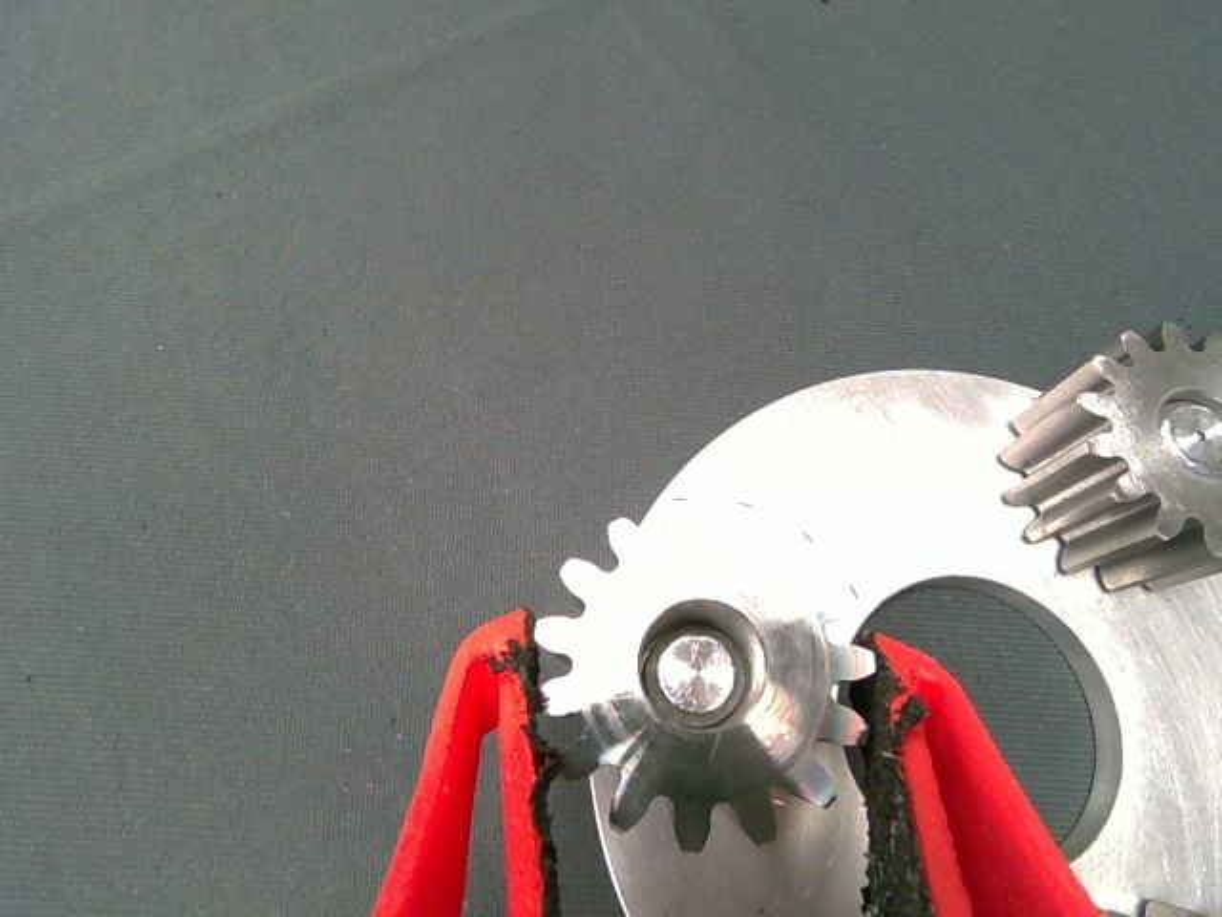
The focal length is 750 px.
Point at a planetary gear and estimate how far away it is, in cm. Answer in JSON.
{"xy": [1117, 449], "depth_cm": 11.3}
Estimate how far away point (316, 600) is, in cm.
13.3
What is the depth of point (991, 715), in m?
0.132
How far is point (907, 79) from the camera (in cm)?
18.6
